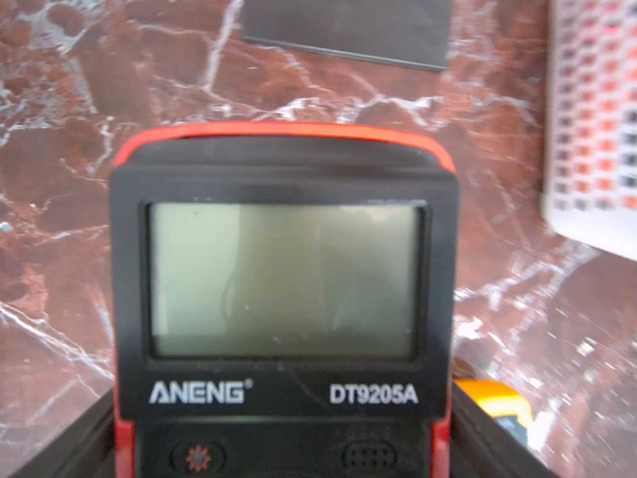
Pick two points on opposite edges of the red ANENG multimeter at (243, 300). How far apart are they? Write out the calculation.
True size ≈ 7.7 cm
Edge pixels: (114, 300), (453, 300)
Size in pixels = 453 - 114 = 339 px
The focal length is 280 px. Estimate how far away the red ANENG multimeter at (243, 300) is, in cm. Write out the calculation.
Depth = focal length * true size / size in pixels = 280 * 7.7 / 339 = 6.4 cm
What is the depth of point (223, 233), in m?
0.064
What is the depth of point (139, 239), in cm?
6.2
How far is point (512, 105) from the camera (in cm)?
20.7
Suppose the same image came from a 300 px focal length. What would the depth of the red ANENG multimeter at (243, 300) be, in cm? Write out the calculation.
Depth = focal length * true size / size in pixels = 300 * 7.7 / 339 = 6.8 cm
